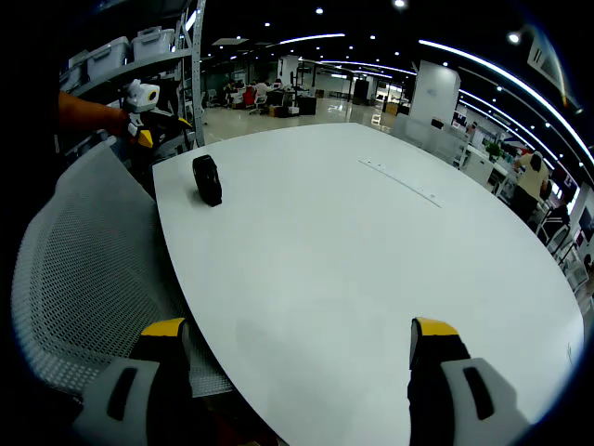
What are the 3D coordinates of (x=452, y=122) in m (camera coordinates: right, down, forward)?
(3.816, -2.692, 3.262)

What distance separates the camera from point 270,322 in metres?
0.213

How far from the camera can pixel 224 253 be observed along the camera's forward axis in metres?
0.285

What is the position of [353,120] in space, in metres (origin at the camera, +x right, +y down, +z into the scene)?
(1.232, -2.556, 3.988)

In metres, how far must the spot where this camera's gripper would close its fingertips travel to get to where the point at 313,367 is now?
0.103

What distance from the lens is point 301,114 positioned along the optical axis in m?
4.392

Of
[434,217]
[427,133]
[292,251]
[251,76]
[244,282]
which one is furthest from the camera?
[251,76]

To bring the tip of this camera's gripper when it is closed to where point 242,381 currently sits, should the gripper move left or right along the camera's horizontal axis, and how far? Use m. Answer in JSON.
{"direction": "left", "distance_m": 0.066}

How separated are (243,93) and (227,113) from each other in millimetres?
734

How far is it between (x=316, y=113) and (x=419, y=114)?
274.3cm

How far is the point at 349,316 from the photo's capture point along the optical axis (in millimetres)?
225

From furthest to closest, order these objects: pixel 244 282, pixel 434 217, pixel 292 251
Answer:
pixel 434 217 > pixel 292 251 > pixel 244 282

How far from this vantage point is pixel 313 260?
288 millimetres

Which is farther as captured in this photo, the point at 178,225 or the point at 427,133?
the point at 427,133

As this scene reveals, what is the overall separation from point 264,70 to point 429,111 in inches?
206.60

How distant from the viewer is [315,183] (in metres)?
0.453

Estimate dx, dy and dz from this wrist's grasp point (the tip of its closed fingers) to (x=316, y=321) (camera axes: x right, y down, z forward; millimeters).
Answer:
(16, 49, 94)

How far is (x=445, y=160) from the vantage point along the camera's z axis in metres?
0.824

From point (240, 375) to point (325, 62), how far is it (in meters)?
7.321

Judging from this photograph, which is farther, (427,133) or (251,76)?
(251,76)

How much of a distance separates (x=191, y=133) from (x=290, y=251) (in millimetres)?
1101

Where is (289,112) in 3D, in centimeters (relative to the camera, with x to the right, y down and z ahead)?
(-28.2, -284.4, 419.8)

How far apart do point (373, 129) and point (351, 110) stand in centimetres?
468.1

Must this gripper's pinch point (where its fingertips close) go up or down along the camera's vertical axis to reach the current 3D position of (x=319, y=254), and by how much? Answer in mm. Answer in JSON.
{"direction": "up", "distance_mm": 24}

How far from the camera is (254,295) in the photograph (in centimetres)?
23.9

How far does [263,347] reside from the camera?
0.190 metres

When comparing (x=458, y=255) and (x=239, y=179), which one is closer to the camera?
(x=458, y=255)
